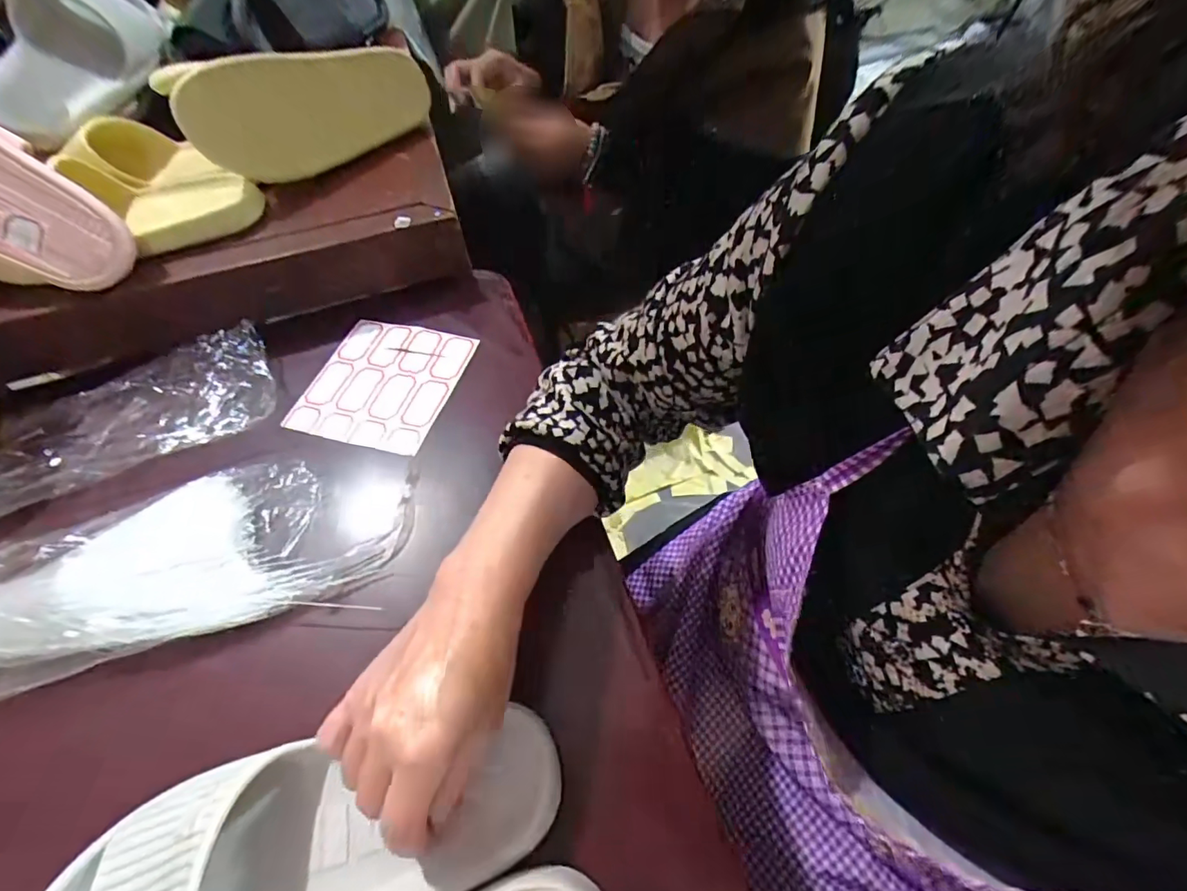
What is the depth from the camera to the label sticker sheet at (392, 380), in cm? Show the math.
Edges: (281, 426), (478, 342)
Physical span parallel to the image plane ~ 20.3 cm
Apparent span = sqrt((478 - 281)**2 + (426 - 342)**2) = 214 px
Focal length ~ 530 px
Distance from the camera = focal length * physical span / apparent span = 530 * 20.3 / 214 = 50.3 cm
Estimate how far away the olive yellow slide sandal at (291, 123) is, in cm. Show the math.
Edges: (175, 123), (430, 109)
Physical span parallel to the image plane ~ 26.9 cm
Apparent span = sqrt((430 - 175)**2 + (123 - 109)**2) = 255 px
Distance from the camera = focal length * physical span / apparent span = 530 * 26.9 / 255 = 55.9 cm
